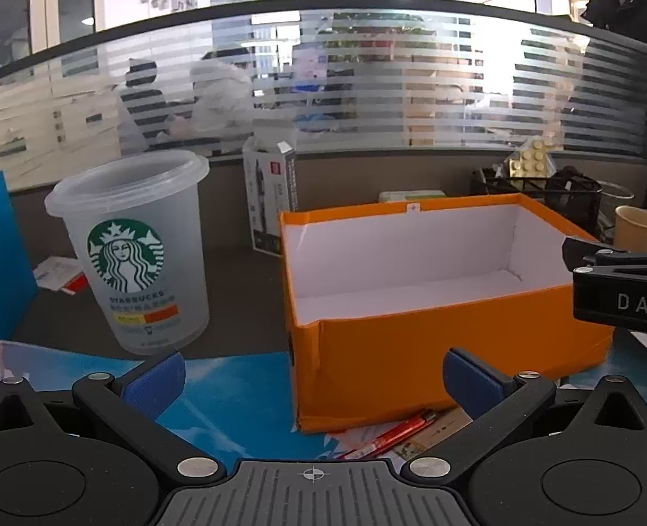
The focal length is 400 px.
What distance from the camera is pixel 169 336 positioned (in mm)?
364

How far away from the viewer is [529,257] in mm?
427

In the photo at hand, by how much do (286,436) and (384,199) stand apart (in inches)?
14.29

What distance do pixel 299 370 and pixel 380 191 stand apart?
36.6cm

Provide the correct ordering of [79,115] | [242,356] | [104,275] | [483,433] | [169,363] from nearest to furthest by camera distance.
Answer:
[483,433] < [169,363] < [104,275] < [242,356] < [79,115]

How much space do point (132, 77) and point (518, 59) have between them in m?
0.56

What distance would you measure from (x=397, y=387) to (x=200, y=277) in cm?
22.4

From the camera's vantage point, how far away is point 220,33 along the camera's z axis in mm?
455

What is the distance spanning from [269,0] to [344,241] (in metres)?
0.34

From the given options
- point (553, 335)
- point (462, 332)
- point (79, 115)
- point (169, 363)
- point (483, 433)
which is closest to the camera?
point (483, 433)

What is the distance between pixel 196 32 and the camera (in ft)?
1.48

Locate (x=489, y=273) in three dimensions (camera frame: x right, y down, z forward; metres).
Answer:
(0.210, 0.014, 0.472)

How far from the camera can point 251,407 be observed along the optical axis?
30.6 cm

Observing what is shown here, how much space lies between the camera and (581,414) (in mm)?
68

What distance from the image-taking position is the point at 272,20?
45.2 cm

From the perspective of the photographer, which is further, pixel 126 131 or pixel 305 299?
pixel 126 131

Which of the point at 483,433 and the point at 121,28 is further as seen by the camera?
the point at 121,28

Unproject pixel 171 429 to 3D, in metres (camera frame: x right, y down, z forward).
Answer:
(-0.121, 0.134, 0.283)

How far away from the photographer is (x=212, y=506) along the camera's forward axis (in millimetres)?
50

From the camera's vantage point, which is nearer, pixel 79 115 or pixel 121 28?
pixel 121 28

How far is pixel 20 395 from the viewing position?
0.07m

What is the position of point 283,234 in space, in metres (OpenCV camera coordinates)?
(-0.036, -0.025, 0.354)

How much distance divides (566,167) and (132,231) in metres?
0.60
